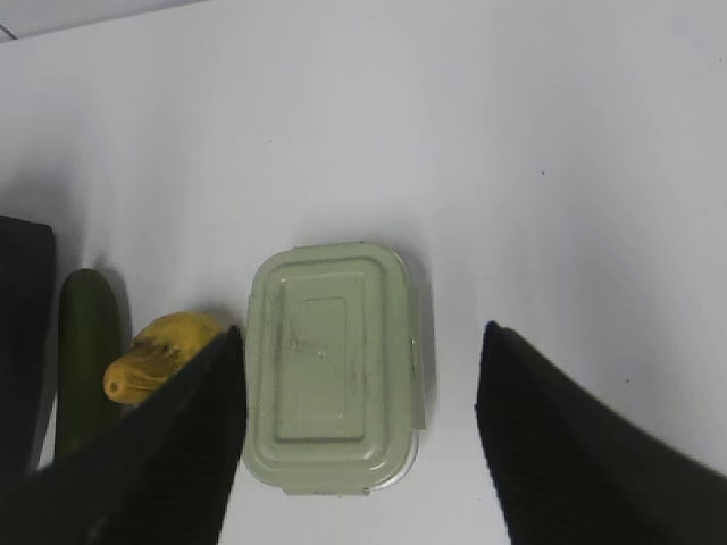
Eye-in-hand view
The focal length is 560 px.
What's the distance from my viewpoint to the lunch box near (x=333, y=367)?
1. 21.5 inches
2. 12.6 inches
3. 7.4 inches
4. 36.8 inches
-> 2
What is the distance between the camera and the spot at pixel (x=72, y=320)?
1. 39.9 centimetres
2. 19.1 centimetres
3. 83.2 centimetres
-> 1
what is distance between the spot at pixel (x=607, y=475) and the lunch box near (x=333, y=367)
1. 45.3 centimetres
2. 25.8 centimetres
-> 2
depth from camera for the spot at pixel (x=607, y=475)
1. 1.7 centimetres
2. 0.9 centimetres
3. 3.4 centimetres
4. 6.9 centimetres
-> 4
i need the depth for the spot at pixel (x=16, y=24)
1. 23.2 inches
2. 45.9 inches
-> 1
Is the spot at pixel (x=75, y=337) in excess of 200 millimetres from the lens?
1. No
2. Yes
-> 2
